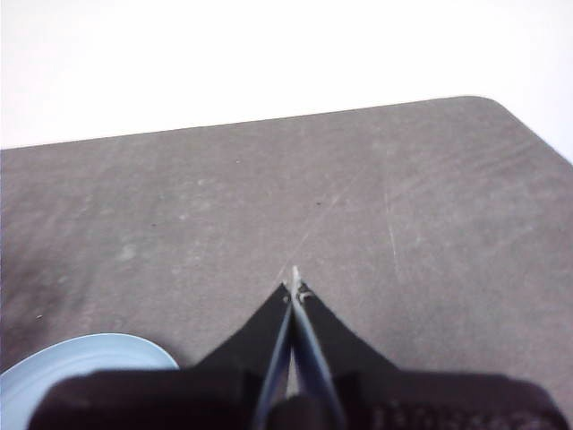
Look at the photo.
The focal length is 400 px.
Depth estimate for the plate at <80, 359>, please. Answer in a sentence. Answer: From where the picture was taken, the plate at <80, 359> is about 37.0 cm away.
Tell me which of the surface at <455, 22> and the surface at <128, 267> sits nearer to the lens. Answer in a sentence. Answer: The surface at <455, 22> and the surface at <128, 267> differ in depth, and the closer of them is the surface at <128, 267>.
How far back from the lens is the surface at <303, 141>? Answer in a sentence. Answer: The estimated depth of the surface at <303, 141> from the camera is 67.8 cm.
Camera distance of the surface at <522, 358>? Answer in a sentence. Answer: The estimated depth of the surface at <522, 358> from the camera is 34.9 cm.
